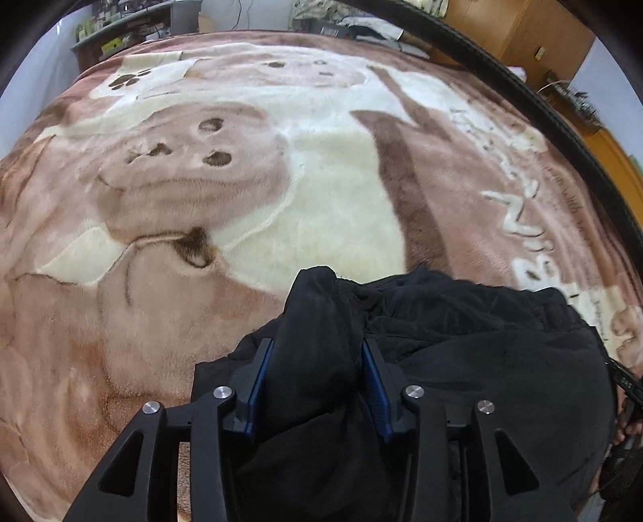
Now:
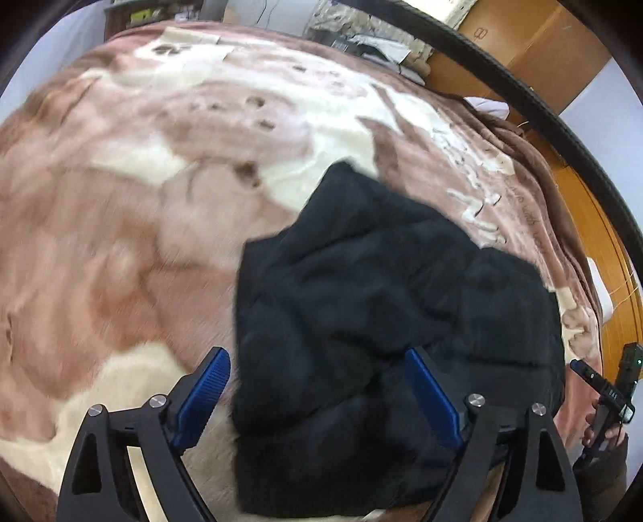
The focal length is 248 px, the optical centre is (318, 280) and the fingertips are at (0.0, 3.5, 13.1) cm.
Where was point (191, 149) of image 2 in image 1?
[125, 226]
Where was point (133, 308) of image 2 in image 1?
[102, 439]
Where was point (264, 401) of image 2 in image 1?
out of view
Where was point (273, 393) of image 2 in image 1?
out of view
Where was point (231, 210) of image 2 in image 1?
[177, 310]
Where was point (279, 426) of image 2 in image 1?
out of view
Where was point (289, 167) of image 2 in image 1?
[254, 219]
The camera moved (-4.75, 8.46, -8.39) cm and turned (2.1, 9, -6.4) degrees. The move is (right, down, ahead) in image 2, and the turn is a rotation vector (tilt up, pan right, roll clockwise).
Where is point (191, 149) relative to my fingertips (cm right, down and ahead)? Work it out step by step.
Same point in image 1: (125, 226)
Lens distortion: too large to triangulate
Estimated depth: about 23.1 cm
Right of the camera: about -14.8 cm
Down from the camera: about -15.2 cm
From the fingertips = (right, down, depth) - fingertips = (-14.8, -15.2, 23.1) - (0.0, 3.5, 13.1) = (-14.8, -18.7, 10.0) cm
Is that point where the fingertips would close? no
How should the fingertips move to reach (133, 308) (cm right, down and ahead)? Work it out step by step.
Same point in image 1: (102, 439)
Lens distortion: too large to triangulate
Estimated depth: about 14.9 cm
Right of the camera: about -14.1 cm
Down from the camera: about 2.1 cm
From the fingertips = (right, down, depth) - fingertips = (-14.1, 2.1, 14.9) - (0.0, 3.5, 13.1) = (-14.1, -1.4, 1.8) cm
Is that point where the fingertips would close? no
